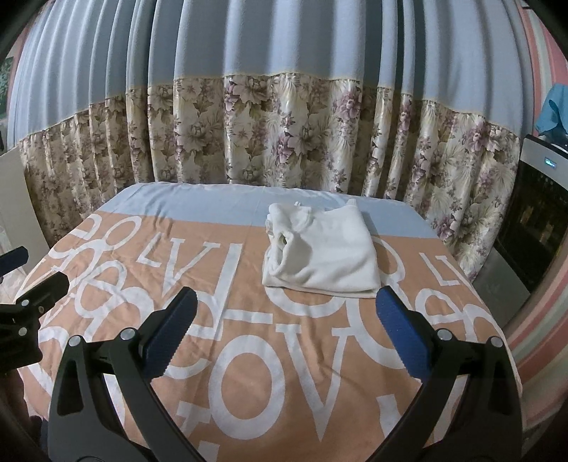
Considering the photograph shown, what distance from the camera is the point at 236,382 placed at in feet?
0.660

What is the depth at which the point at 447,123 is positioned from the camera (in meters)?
0.633

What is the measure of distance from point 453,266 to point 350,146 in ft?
1.749

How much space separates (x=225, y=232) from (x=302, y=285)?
0.223m

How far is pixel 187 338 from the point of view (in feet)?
0.789

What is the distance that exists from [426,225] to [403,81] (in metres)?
0.537

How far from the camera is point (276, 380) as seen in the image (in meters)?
0.209

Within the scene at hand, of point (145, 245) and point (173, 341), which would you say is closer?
point (173, 341)

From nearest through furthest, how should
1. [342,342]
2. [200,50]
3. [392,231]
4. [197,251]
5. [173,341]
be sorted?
[173,341] → [342,342] → [197,251] → [392,231] → [200,50]

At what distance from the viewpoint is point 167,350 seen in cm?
6.9

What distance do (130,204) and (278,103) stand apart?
2.021 ft

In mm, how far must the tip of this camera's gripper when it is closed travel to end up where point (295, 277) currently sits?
192

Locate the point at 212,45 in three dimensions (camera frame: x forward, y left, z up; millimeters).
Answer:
(618, 287, 729)

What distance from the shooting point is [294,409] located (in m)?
0.178

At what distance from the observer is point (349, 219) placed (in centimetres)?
43.9

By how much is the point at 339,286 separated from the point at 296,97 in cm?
64.5

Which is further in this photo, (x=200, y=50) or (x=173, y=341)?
(x=200, y=50)

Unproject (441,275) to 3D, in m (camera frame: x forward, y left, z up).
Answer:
(0.372, -0.336, -0.104)

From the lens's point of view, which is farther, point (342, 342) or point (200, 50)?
point (200, 50)

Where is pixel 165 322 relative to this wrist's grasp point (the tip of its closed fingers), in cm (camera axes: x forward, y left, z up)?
(-5.6, 4.9, -0.2)

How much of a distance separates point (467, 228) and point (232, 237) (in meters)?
0.918

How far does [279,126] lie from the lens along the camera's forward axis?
29.27 inches

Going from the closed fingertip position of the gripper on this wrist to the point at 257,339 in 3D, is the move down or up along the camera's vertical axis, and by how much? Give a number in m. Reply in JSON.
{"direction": "down", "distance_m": 0.108}

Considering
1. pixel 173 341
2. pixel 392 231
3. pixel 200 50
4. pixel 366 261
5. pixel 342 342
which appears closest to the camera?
pixel 173 341

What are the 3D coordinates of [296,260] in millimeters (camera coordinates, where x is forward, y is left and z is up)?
(327, -18, -50)

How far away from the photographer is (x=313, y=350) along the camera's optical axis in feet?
0.804

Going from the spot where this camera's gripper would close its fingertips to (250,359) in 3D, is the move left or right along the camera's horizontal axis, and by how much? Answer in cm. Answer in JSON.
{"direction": "left", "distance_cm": 4.3}
